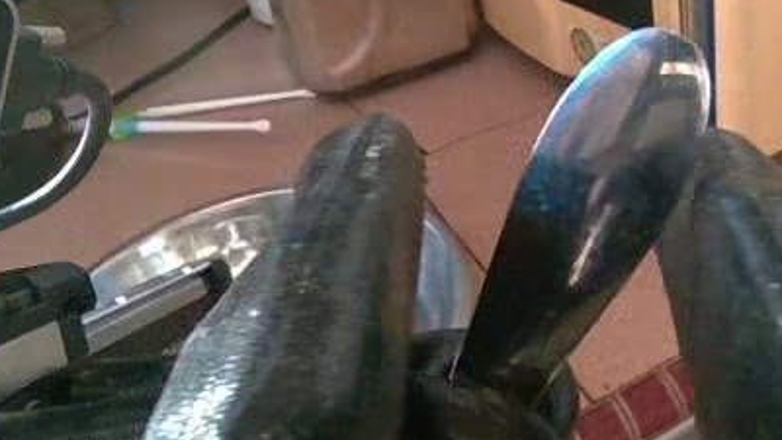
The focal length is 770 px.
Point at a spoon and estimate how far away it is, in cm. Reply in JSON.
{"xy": [608, 171], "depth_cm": 8.0}
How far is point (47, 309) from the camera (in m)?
0.121
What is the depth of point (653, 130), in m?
0.080
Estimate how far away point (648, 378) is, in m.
0.266
